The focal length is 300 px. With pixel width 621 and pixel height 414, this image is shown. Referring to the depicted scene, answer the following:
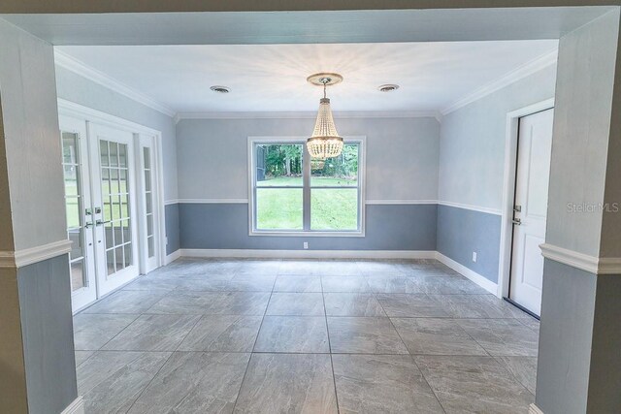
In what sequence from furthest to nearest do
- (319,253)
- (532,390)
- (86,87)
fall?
(319,253)
(86,87)
(532,390)

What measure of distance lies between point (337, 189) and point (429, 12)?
412cm

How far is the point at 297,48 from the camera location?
2611 mm

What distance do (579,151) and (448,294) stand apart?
267 centimetres

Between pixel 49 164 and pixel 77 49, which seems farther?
pixel 77 49

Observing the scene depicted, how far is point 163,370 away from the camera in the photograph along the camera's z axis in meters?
2.22

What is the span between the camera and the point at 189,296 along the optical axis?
3.65 m

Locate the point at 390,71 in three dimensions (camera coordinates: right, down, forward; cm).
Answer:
(84, -142, 317)

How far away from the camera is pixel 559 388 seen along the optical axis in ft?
5.06

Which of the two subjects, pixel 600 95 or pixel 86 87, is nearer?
pixel 600 95

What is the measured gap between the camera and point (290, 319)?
3012mm

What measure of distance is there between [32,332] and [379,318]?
8.65 feet

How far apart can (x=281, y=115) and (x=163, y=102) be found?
71.3 inches

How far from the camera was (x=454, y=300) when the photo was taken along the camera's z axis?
3523 mm

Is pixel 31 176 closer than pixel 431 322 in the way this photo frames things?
Yes

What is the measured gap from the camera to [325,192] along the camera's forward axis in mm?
5359

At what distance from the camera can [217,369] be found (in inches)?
87.6

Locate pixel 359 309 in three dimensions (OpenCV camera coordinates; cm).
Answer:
(53, 110, 325)

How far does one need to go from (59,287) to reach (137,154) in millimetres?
3049

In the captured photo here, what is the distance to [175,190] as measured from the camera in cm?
523

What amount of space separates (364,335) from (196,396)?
1.42 meters

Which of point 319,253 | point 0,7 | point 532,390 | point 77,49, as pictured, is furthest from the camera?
point 319,253

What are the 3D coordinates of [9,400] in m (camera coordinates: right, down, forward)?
(-1.42, 0.91, 1.42)
